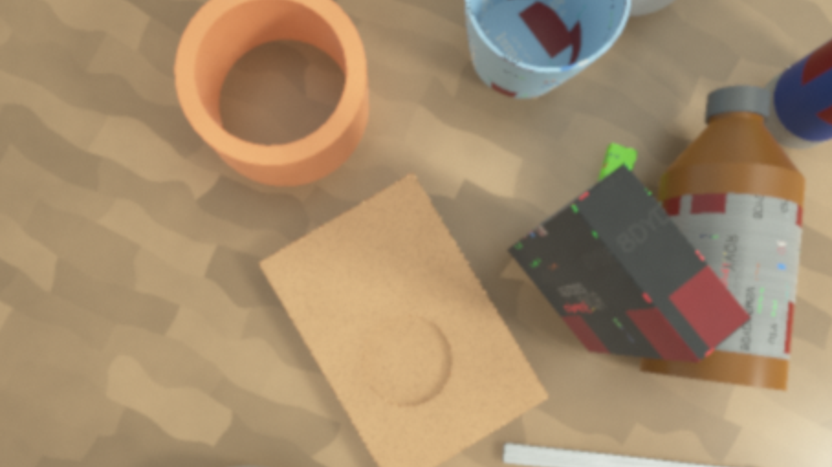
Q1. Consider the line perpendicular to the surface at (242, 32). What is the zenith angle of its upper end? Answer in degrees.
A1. 90 deg.

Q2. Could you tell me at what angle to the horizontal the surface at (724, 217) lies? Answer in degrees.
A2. 27 deg.

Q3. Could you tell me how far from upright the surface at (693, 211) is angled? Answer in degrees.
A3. 39 deg.

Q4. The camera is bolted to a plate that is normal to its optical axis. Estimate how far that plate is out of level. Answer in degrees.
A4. 9 deg.

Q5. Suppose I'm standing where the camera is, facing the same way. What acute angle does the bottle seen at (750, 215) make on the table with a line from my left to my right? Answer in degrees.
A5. 83 deg.

